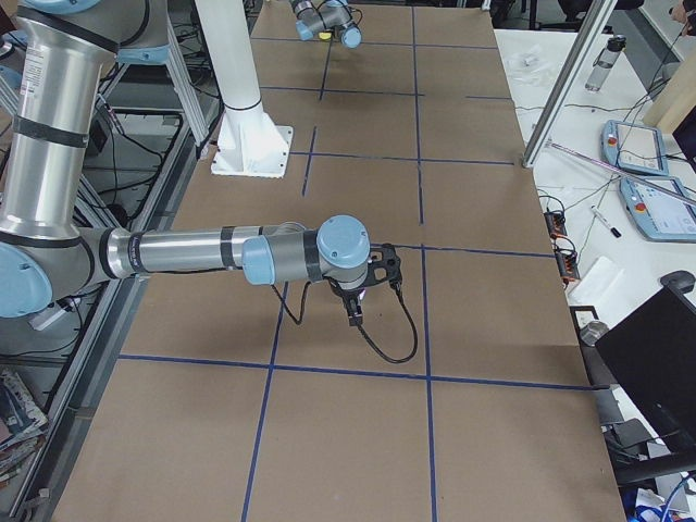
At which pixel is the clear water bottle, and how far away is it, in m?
(607, 58), 1.811 m
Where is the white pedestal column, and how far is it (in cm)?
(248, 143), 137.1 cm
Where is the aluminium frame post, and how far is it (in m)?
(597, 19), 1.016 m
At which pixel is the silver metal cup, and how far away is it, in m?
(593, 331), 1.100 m
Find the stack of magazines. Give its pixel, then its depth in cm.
(22, 422), 151.9 cm
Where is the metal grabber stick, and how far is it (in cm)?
(580, 156), 163.0 cm
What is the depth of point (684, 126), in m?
1.732
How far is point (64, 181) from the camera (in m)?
0.583
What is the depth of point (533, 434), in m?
0.931
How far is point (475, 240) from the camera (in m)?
1.258
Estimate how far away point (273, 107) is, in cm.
164.7
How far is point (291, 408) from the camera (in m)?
0.965
